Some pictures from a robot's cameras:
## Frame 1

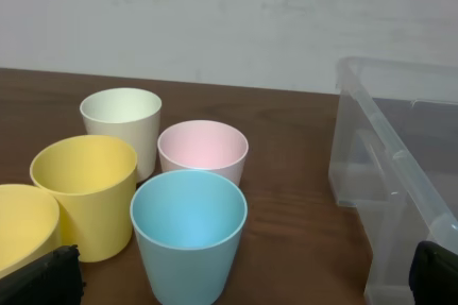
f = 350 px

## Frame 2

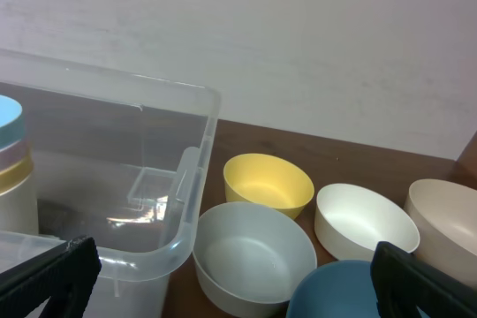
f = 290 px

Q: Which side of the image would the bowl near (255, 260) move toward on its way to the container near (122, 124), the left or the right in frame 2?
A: Left.
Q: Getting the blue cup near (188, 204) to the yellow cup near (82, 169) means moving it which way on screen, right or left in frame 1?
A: Left.
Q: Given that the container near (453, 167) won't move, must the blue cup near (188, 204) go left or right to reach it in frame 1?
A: Right.
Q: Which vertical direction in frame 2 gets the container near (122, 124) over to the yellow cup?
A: Down.
